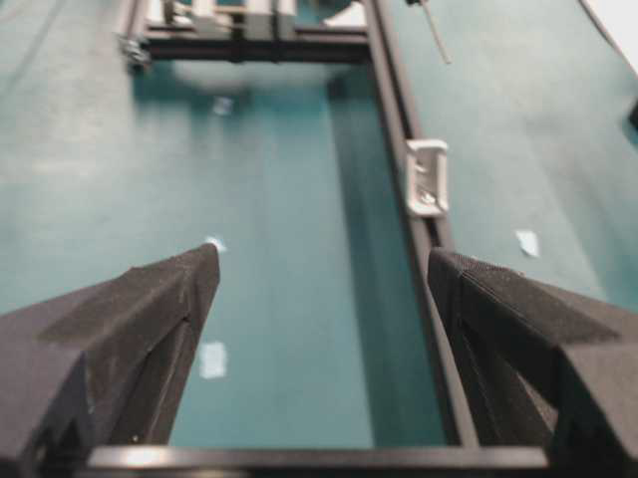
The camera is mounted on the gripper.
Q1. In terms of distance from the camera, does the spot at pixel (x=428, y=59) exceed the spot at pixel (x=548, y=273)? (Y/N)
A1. Y

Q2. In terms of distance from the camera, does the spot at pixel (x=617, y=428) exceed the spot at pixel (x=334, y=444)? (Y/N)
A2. N

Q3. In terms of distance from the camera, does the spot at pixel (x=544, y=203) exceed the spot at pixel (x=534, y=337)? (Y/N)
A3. Y

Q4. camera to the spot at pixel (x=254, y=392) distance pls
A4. The distance between the lens and the spot at pixel (x=254, y=392) is 290 mm.

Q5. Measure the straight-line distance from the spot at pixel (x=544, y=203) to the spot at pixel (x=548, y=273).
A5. Taking depth into account, the spot at pixel (x=544, y=203) and the spot at pixel (x=548, y=273) are 56 mm apart.

